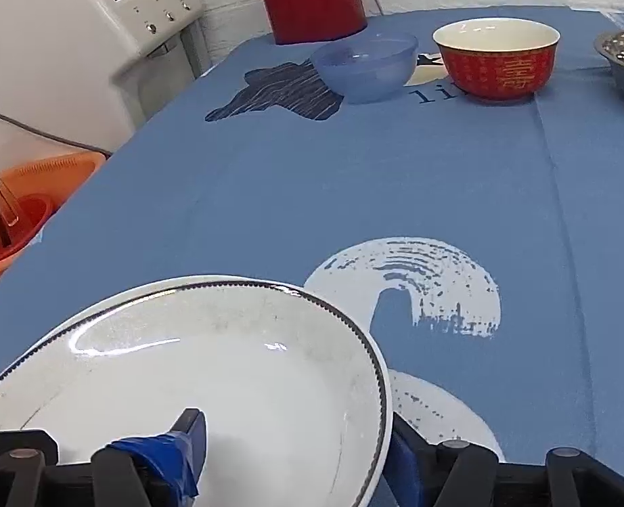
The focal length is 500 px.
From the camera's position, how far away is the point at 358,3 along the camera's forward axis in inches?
26.01

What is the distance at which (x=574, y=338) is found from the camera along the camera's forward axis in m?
0.202

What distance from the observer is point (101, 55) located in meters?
0.621

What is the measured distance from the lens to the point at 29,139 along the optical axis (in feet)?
2.448

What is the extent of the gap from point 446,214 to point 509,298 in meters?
0.078

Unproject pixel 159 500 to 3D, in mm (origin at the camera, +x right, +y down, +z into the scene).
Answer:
(-30, 48, 87)

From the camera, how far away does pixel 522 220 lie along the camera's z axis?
0.271 m

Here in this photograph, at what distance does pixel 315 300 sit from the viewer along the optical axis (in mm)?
170

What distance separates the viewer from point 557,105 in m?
0.372

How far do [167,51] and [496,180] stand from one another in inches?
23.21

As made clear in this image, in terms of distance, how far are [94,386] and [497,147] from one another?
297mm

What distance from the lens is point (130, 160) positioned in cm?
47.9

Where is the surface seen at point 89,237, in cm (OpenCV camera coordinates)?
(-17.6, -1.5, 37.6)

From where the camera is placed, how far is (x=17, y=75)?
0.661 meters

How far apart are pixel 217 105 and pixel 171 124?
2.16 inches

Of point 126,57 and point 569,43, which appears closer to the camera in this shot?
point 569,43

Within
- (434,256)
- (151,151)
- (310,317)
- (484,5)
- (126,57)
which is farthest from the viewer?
(484,5)

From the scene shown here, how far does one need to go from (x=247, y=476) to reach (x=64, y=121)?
732mm

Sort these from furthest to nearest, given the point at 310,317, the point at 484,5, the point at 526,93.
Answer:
the point at 484,5 → the point at 526,93 → the point at 310,317

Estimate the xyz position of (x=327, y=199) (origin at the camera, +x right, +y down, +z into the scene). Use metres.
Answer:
(0.010, -0.036, 0.333)

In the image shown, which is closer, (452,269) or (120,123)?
(452,269)

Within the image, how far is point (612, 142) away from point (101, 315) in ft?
1.130

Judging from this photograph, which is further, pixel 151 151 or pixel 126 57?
pixel 126 57
